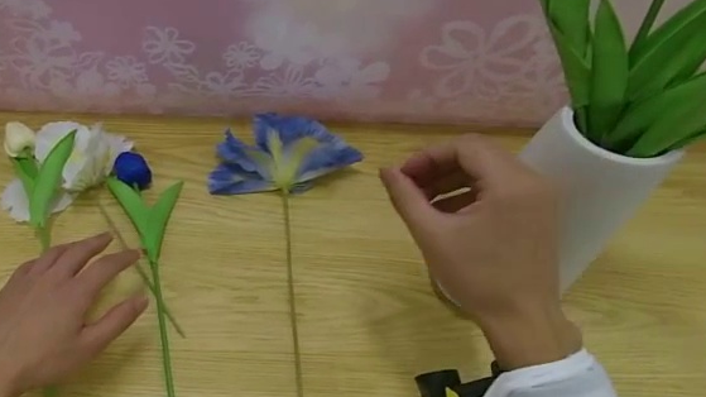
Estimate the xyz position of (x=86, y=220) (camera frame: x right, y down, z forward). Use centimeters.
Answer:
(-24.2, 1.9, 52.6)

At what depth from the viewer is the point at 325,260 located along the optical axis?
21.95 inches

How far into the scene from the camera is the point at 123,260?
0.413m

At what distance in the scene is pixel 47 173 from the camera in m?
0.510

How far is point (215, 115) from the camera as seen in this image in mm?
645

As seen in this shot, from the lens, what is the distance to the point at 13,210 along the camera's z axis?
509mm

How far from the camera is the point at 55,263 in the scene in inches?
15.34

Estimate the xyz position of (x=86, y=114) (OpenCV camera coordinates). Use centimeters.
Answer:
(-27.9, -10.4, 61.3)

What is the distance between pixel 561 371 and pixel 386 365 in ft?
0.574

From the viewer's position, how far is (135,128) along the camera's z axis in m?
0.621

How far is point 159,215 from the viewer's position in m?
0.534

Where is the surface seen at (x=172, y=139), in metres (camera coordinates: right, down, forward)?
(-0.184, -0.071, 0.620)

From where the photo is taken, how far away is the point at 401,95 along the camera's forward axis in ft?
2.104
